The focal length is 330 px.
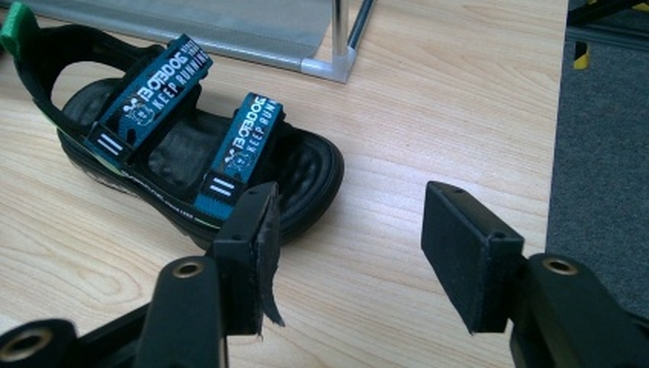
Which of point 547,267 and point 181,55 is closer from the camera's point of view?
point 547,267

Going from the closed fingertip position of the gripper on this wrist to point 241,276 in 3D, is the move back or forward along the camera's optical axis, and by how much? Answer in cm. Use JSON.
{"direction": "back", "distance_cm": 4.1}

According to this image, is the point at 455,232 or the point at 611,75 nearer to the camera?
the point at 455,232

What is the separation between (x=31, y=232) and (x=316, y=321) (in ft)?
0.635

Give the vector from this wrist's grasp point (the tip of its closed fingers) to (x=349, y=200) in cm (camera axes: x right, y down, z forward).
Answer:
(0.8, 0.4, 10.2)

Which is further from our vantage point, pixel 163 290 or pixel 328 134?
pixel 328 134

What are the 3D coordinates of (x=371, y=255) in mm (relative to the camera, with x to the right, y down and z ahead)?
(28, 43, 199)

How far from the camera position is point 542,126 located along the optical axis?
0.229 m

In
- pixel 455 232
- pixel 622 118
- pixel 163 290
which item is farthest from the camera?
pixel 622 118

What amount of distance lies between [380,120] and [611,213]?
970 mm

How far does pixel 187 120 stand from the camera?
0.687 feet

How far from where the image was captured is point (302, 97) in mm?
248

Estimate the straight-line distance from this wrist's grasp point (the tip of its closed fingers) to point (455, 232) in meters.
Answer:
0.038

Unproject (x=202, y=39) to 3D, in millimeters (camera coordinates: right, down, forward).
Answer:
(-98, -117, 269)

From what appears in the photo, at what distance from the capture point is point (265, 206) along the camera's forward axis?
0.090m

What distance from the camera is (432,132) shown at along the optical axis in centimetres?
23.1

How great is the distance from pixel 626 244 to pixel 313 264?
3.335 ft

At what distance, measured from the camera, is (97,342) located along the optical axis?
2.38 inches

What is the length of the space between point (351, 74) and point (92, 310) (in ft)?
0.756

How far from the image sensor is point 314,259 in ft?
0.655

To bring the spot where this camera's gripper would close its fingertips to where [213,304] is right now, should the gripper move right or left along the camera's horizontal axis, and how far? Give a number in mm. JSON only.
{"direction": "left", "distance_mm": 28}

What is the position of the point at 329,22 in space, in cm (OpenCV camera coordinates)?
(0.5, -13.4, 27.5)

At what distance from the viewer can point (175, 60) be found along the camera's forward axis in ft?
0.504

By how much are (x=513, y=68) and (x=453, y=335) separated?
197 mm

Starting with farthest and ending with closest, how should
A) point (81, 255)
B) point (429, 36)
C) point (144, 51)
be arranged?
point (429, 36) → point (81, 255) → point (144, 51)

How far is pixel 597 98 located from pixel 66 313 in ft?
4.373

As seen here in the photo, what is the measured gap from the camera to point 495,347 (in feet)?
0.578
